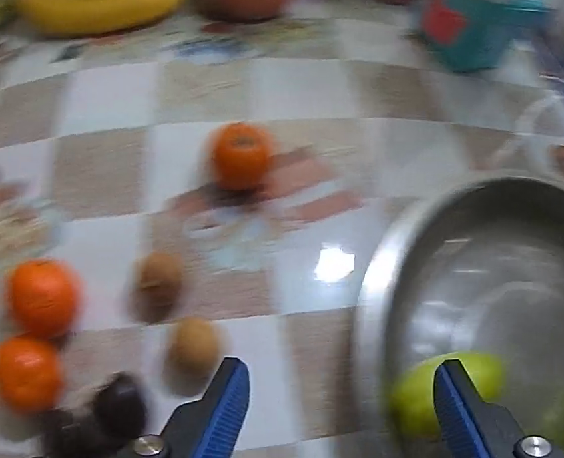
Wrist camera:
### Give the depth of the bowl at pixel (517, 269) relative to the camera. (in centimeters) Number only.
21.4

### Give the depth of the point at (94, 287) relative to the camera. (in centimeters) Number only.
18.9

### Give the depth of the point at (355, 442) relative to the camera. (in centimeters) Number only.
16.5

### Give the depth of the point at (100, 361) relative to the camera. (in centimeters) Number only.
17.3

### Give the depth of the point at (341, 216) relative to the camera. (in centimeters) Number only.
21.9

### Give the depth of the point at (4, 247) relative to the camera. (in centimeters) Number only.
19.3

